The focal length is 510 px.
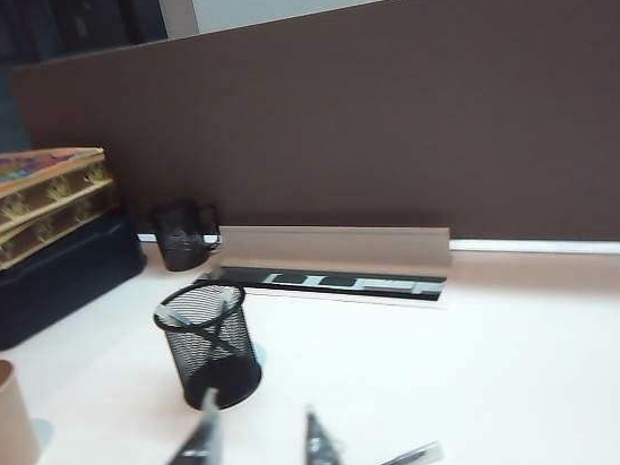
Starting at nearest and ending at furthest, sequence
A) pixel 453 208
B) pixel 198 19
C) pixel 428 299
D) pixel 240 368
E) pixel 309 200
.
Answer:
1. pixel 240 368
2. pixel 428 299
3. pixel 453 208
4. pixel 309 200
5. pixel 198 19

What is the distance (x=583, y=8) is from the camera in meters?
0.539

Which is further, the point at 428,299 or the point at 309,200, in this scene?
the point at 309,200

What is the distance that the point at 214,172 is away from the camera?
83.0 cm

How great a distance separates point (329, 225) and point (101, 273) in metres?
0.357

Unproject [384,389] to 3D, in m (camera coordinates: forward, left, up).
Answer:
(0.491, -0.070, -0.148)

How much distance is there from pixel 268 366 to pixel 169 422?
0.114 metres

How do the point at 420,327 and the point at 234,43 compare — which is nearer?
the point at 420,327

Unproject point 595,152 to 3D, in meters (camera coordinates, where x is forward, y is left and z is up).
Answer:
(0.594, -0.328, 0.093)

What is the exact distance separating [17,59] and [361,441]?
3892 mm

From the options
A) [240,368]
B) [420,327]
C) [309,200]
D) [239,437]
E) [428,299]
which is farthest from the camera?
[309,200]

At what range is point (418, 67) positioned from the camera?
2.073 feet

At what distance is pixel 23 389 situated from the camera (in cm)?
60.1

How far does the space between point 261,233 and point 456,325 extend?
1.144 ft

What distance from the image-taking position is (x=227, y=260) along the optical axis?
0.840 meters

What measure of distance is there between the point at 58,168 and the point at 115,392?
38.9cm

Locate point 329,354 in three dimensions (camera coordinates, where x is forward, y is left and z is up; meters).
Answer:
(0.557, -0.021, -0.132)

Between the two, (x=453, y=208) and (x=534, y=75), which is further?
(x=453, y=208)

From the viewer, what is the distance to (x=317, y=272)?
747 millimetres

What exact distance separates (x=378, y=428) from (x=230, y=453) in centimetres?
13.0

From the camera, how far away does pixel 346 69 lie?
0.669 meters

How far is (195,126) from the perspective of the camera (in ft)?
2.646

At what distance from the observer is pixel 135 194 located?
3.026 ft
